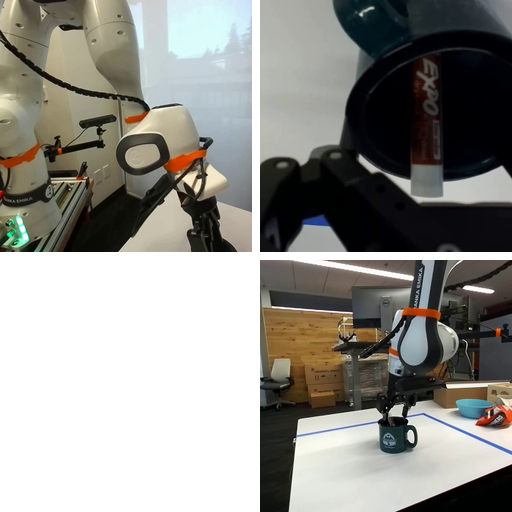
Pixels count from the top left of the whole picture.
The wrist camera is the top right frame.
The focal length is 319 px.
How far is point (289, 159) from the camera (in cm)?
11.5
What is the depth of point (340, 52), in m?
0.243
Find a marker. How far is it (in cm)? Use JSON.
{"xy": [427, 126], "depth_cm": 17.1}
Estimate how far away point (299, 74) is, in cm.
25.7
